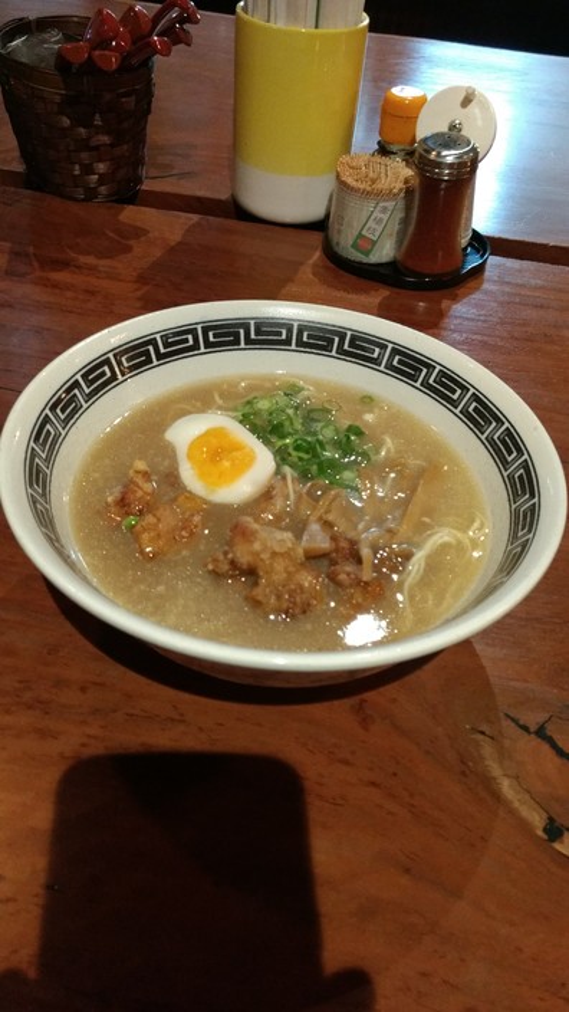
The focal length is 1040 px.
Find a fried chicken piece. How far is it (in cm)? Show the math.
Pixel: (270, 568)
Opposite edges: (230, 534), (315, 607)
Apparent size = sqrt((315 - 230)^2 + (607 - 534)^2) = 112 px
Physical size ≈ 4.6 cm
Depth = focal length * physical size / apparent size = 1040 * 4.6 / 112 = 42.7 cm
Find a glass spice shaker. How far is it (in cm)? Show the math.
Pixel: (438, 206)
Opposite edges: (427, 276), (451, 131)
Apparent size = sqrt((451 - 427)^2 + (276 - 131)^2) = 147 px
Physical size ≈ 8.3 cm
Depth = focal length * physical size / apparent size = 1040 * 8.3 / 147 = 58.7 cm
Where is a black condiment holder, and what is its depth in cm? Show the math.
Pixel: (408, 279)
Opposite edges: (331, 262), (484, 263)
Apparent size = sqrt((484 - 331)^2 + (263 - 262)^2) = 153 px
Physical size ≈ 9.1 cm
Depth = focal length * physical size / apparent size = 1040 * 9.1 / 153 = 61.9 cm
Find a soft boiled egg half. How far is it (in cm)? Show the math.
Pixel: (220, 457)
Opposite edges: (170, 426), (265, 488)
Apparent size = sqrt((265 - 170)^2 + (488 - 426)^2) = 113 px
Physical size ≈ 5.3 cm
Depth = focal length * physical size / apparent size = 1040 * 5.3 / 113 = 48.8 cm
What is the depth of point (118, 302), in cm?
57.7
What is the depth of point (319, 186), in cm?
65.9
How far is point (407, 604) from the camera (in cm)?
43.3
